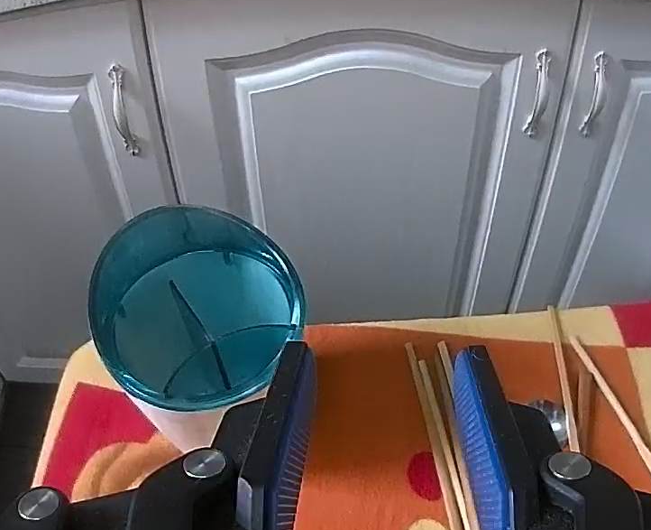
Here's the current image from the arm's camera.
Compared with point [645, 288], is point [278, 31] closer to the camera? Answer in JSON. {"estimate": true}
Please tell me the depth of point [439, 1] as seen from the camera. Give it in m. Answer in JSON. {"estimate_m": 0.483}
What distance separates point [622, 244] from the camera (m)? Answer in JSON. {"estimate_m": 0.729}
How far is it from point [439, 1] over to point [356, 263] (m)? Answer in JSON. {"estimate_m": 0.356}
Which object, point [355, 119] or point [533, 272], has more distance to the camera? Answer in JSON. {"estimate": "point [533, 272]"}
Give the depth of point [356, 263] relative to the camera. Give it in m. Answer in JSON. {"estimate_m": 0.728}
